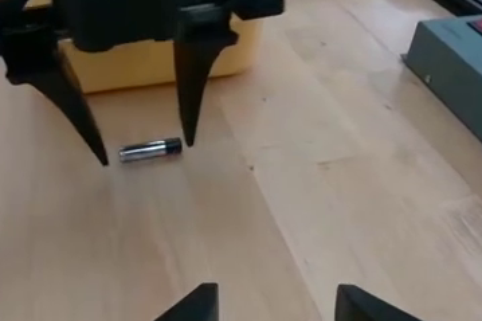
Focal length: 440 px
When the small battery at x=163, y=147 is dragged toward the photo's centre, which side of it leads, left or right? right
If the next step is backing off from the small battery at x=163, y=147, which way, right or left in the camera image, should the gripper head? right
